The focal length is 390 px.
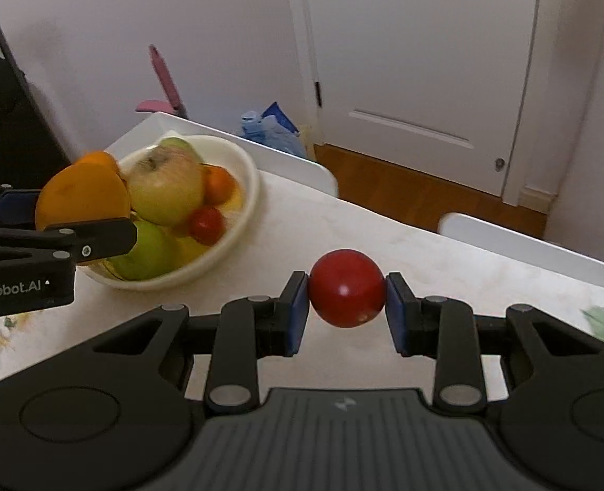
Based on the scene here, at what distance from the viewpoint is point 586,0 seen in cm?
63.8

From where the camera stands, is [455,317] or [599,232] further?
[599,232]

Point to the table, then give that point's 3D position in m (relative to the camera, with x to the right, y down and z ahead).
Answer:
(444, 254), at (0.117, 0.009, 0.310)

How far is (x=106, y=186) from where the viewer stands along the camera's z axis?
0.619 feet

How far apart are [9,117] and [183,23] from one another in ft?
1.846

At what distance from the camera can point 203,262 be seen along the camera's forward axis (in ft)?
1.009

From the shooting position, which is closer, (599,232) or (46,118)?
(599,232)

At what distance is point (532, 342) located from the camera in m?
0.070

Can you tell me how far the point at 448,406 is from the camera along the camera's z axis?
0.057 meters

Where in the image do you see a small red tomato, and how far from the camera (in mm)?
(347, 296), 136 mm

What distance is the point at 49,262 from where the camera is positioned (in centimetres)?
12.0

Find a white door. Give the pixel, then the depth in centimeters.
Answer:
[422,22], 98.5 centimeters

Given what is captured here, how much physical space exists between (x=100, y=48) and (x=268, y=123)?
0.491m

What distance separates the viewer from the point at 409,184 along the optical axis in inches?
56.42

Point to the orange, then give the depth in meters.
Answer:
(82, 193), 0.179 meters

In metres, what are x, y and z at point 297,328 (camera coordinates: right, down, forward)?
(-0.002, 0.023, 0.109)

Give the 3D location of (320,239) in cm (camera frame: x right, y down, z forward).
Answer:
(1.6, -0.5, 34.4)

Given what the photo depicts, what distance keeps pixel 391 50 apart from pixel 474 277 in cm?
106.4

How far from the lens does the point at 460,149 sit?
4.105ft

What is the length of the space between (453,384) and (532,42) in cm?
111.6

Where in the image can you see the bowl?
[233,227]

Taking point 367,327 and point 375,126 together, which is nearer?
point 367,327
